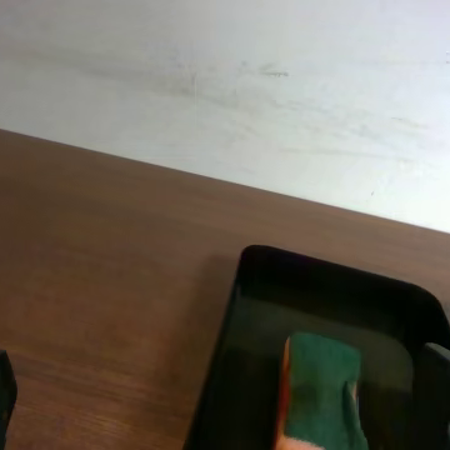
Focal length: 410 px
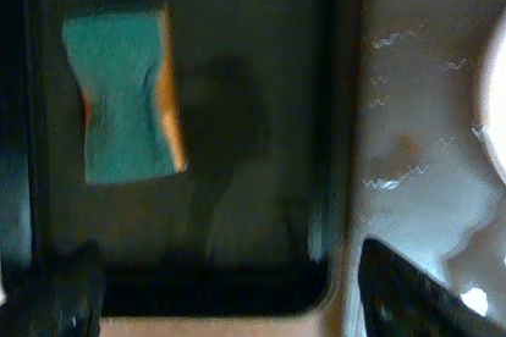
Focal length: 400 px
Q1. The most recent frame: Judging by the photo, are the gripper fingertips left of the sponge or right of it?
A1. right

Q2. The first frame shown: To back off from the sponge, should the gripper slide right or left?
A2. left

